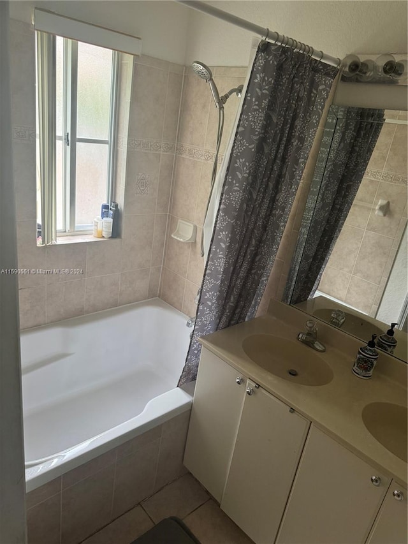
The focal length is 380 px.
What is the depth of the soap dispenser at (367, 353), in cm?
157.5
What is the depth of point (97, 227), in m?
2.422
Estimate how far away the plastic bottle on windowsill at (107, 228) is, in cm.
241.2
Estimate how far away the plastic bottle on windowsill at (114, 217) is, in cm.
244.5
